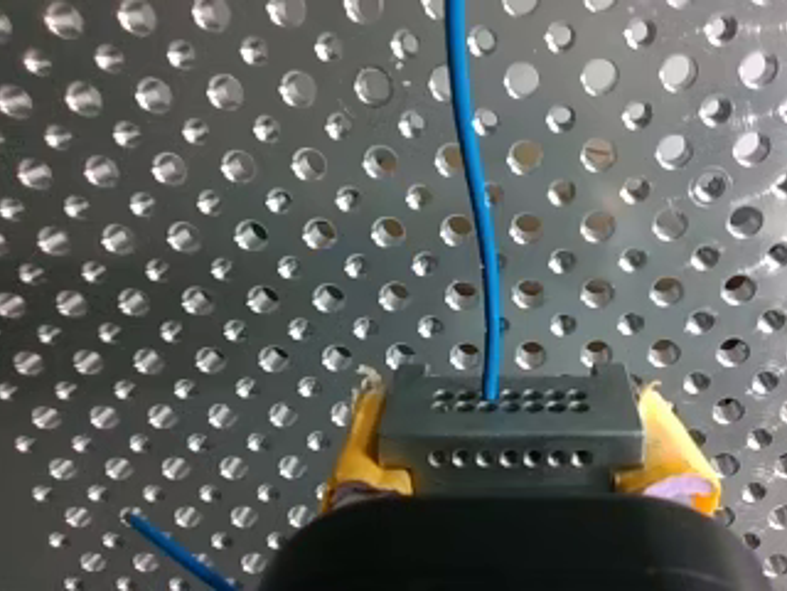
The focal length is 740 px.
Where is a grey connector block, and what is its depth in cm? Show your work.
Pixel: (542, 442)
Endpoints: (379, 429), (640, 429)
Apparent size = 640 - 379 = 261 px
Actual size ≈ 4.3 cm
Distance from the camera = focal length × actual size / apparent size = 740 × 4.3 / 261 = 12.2 cm
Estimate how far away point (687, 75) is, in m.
0.19
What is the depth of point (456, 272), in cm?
21.7
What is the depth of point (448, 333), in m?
0.23
